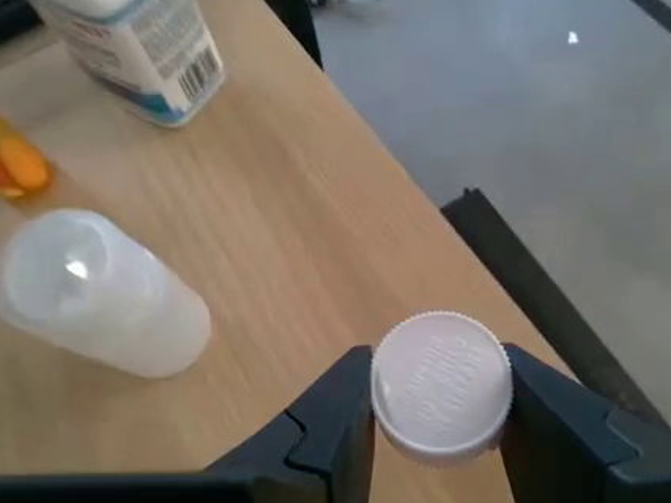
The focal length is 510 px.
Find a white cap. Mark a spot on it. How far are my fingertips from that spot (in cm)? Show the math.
Where the fingertips would meet: pixel (439, 364), depth ~ 10.9 cm
White cap: pixel (440, 361), depth ~ 9.0 cm
Ahead = object depth - fingertip depth = 9.0 - 10.9 = -1.9 cm
Right of the fingertips ~ -0.2 cm
Down from the fingertips ~ -0.4 cm
Total distance = sqrt(ahead**2 + right**2 + down**2) = sqrt((-1.9)**2 + (-0.2)**2 + (-0.4)**2) = 2.0 cm
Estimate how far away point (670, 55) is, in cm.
146.4
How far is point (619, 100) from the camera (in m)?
1.41
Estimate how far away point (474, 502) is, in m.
0.15
